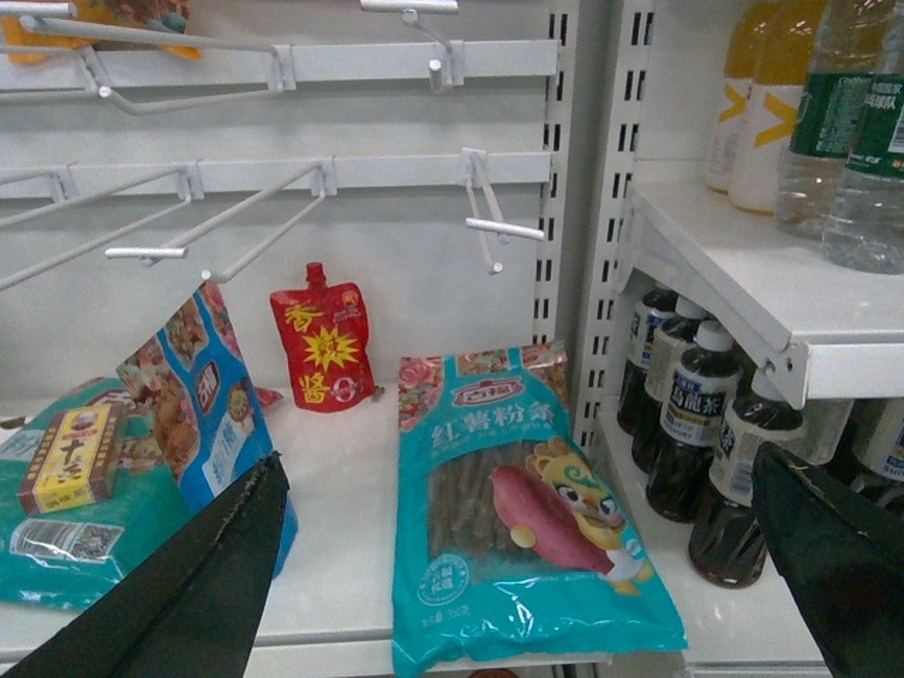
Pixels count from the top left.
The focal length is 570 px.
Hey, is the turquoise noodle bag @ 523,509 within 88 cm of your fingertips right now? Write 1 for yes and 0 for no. 1
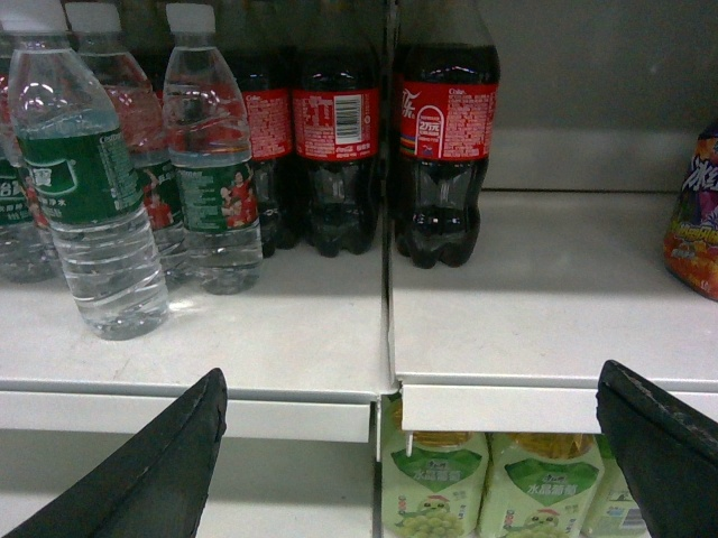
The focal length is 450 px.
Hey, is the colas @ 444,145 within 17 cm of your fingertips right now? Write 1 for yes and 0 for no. 0
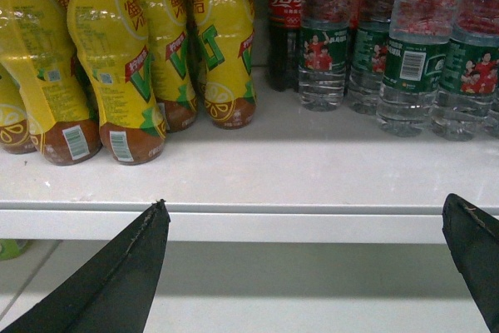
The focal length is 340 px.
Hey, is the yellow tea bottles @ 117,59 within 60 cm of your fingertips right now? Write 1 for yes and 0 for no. 1
